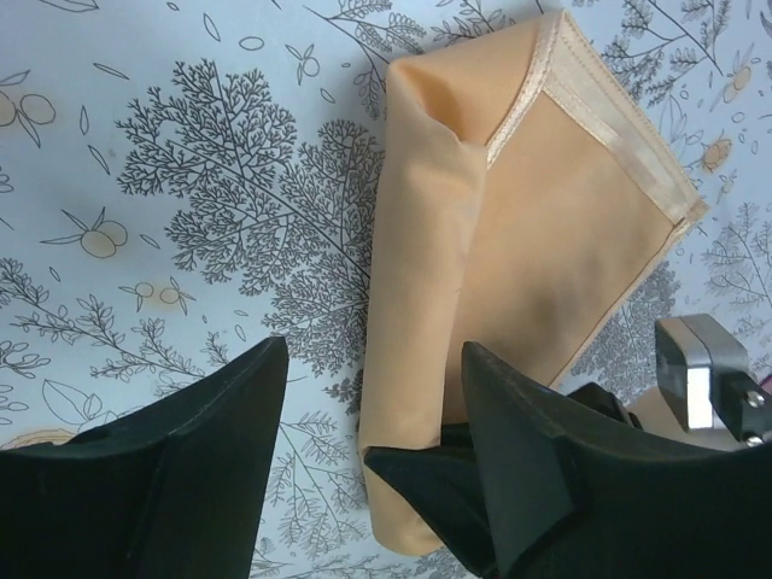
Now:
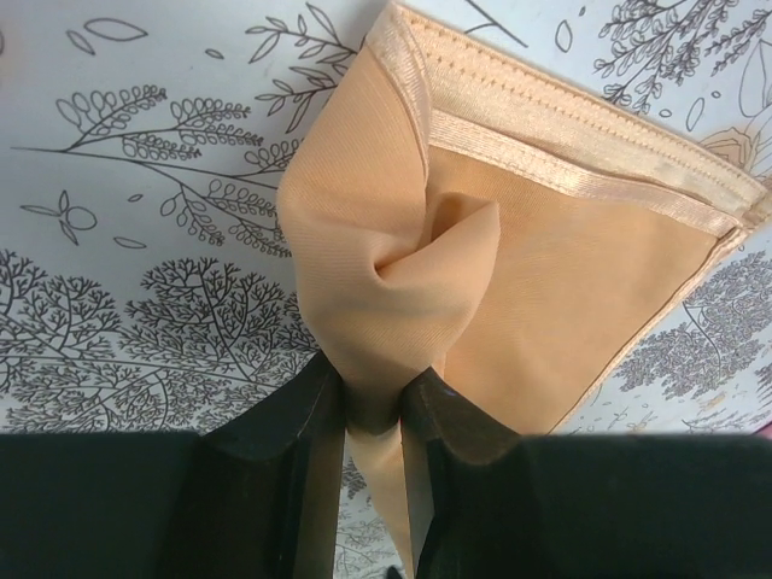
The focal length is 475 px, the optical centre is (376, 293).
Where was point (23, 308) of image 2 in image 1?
[242, 121]
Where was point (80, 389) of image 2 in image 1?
[234, 210]
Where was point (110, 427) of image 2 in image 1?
[231, 260]
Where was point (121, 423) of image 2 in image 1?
[240, 259]
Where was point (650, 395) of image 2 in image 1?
hidden
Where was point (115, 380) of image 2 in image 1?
[260, 211]
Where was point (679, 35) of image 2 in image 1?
[634, 75]
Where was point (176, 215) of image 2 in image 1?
[361, 87]
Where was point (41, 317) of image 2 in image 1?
[248, 133]
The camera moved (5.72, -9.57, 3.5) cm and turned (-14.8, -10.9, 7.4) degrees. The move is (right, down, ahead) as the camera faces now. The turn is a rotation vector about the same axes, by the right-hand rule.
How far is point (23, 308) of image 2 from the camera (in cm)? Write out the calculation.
Same point in image 1: (242, 121)
Lens distortion: small
Corrected for the turn = (242, 121) rotated by (14.8, 10.9, -7.4) degrees = (294, -9)
Disparity in y = -9 − 308 = -317 px
Pixels from centre = -9 − 293 = -302 px
Depth = (focal length × move down − pixels from centre × move ahead) ÷ disparity = (475 × (-9.57) − (-302) × 3.5) ÷ (-317) = (-4545.75 − (-1057)) ÷ (-317) = -3488.75 ÷ (-317) = 11.0 cm
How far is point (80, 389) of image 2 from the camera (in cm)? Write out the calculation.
Same point in image 1: (234, 210)
Lens distortion: small
Corrected for the turn = (234, 210) rotated by (14.8, 10.9, -7.4) degrees = (304, 96)
Disparity in y = 96 − 389 = -293 px
Pixels from centre = 96 − 293 = -197 px
Depth = (focal length × move down − pixels from centre × move ahead) ÷ disparity = (475 × (-9.57) − (-197) × 3.5) ÷ (-293) = (-4545.75 − (-689.5)) ÷ (-293) = -3856.25 ÷ (-293) = 13.2 cm
